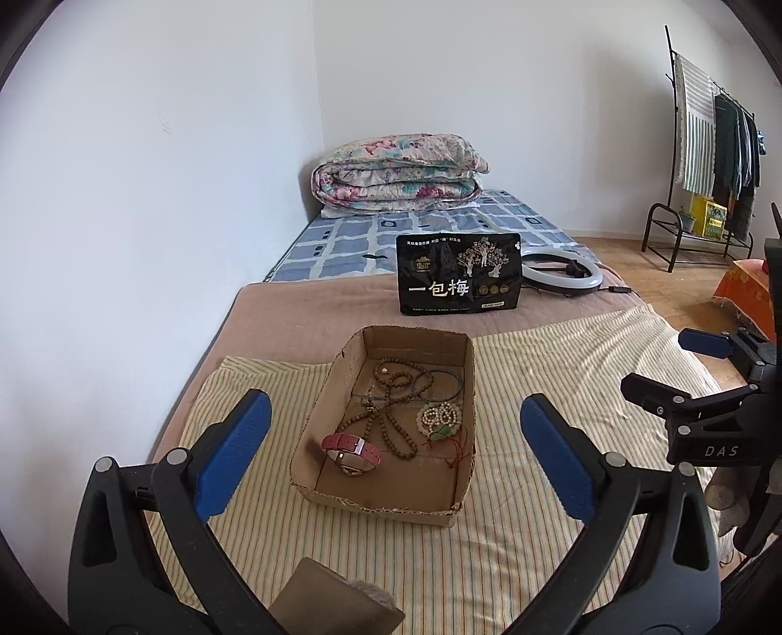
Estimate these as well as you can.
Question: For my depth test, please say which of the striped bed cover and the red-strapped watch is the farther object.
Answer: striped bed cover

Question: What's the camera depth reading for the shallow cardboard box? Use centimetres. Number only.
Answer: 42.3

Question: which one closer to camera, the folded floral quilt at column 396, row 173 or the black snack bag?
Answer: black snack bag

Question: Determine whether the black snack bag is narrower than 9.9 cm. Yes or no?
Answer: no

